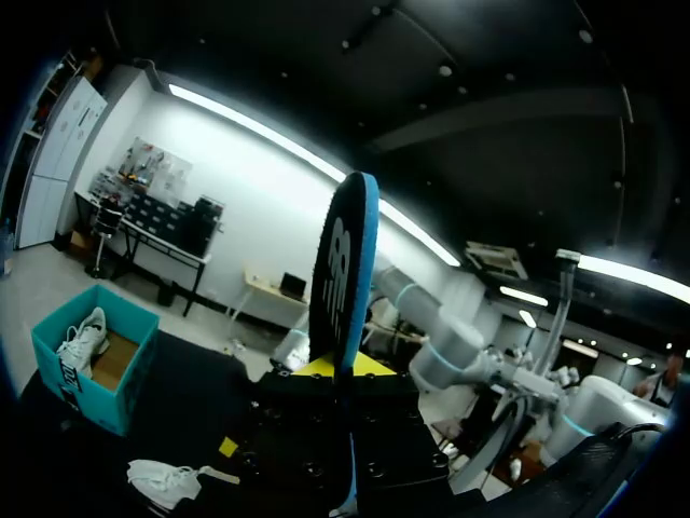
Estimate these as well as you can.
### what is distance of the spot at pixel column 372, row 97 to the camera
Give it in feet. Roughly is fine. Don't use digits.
seven feet

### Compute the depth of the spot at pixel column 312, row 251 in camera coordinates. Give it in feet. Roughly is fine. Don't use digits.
eleven feet

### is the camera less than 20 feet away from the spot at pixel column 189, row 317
yes

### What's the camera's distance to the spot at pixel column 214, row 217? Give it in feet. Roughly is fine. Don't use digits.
seven feet

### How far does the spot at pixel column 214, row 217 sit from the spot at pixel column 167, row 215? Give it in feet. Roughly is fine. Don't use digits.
two feet

